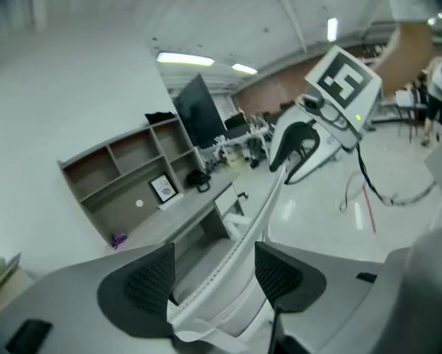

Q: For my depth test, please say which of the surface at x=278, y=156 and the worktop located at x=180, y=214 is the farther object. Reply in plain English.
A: Probably the worktop located at x=180, y=214.
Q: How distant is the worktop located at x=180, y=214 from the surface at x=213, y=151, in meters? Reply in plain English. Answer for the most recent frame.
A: That's roughly 3.811 metres.
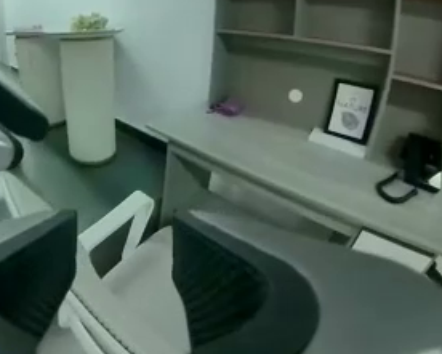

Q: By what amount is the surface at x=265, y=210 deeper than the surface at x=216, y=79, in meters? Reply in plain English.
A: My estimate is 0.194 metres.
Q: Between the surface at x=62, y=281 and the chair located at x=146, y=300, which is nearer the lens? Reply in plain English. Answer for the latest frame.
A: The surface at x=62, y=281, I think.
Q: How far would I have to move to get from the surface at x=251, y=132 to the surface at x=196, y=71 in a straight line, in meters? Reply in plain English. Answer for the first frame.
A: Best guess: 2.268 metres.
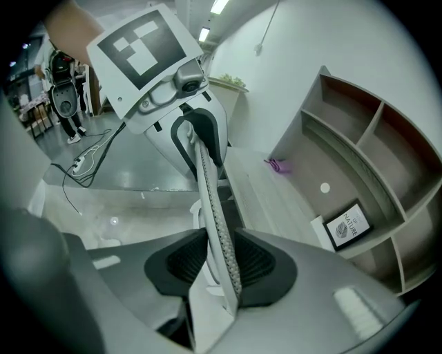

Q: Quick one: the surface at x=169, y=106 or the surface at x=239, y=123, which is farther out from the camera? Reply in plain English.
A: The surface at x=239, y=123, I'd say.
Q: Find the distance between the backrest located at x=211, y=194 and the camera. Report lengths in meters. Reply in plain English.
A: The depth is 0.107 metres.
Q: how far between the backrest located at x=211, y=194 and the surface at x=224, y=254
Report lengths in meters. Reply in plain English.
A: About 0.058 metres.
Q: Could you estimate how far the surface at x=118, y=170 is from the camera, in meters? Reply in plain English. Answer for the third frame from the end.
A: I'd say 0.640 metres.
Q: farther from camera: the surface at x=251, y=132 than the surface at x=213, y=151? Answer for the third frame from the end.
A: no
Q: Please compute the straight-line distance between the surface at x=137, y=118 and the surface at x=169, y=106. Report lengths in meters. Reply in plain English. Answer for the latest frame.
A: Estimated: 0.035 metres.
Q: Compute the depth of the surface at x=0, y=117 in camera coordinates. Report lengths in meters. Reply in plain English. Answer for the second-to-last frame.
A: About 0.126 metres.
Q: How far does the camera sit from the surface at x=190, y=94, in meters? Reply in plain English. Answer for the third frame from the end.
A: It's roughly 1.301 metres from the lens.
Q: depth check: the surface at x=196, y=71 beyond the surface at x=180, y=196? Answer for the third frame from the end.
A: yes
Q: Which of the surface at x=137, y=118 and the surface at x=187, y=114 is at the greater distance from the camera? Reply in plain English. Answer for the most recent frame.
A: Farther: the surface at x=187, y=114
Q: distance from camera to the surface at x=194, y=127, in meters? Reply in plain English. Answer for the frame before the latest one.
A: It's about 0.872 metres away.
